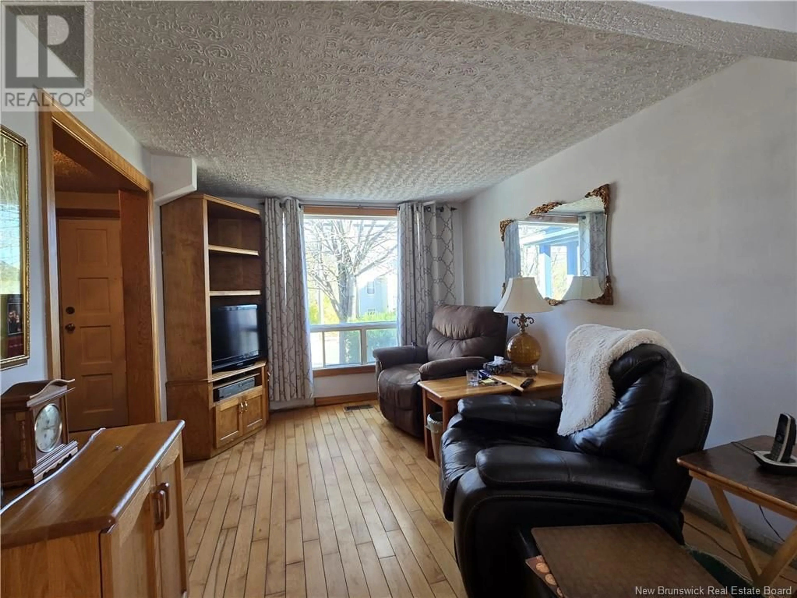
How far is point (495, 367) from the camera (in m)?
2.912
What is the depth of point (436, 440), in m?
2.562
